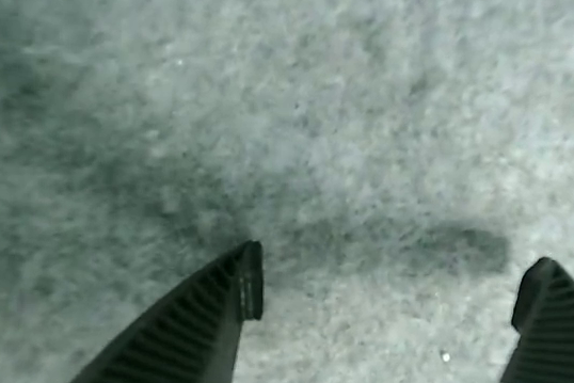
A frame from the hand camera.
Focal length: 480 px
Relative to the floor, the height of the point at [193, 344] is 36 mm.
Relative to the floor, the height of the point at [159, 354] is 40 mm.
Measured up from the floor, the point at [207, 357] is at 37 mm.
